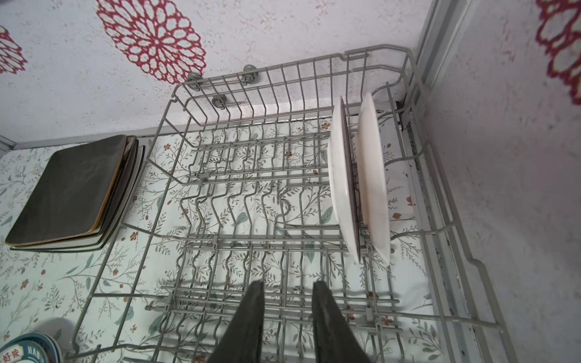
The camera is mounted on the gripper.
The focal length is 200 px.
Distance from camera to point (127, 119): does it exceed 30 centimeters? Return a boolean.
True

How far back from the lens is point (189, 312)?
About 29.5 centimeters.

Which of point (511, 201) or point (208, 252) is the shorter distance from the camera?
Point (511, 201).

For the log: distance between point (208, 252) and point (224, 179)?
About 12.7 centimeters.

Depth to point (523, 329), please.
About 19.5 centimeters.

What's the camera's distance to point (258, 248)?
About 31.1 centimeters.

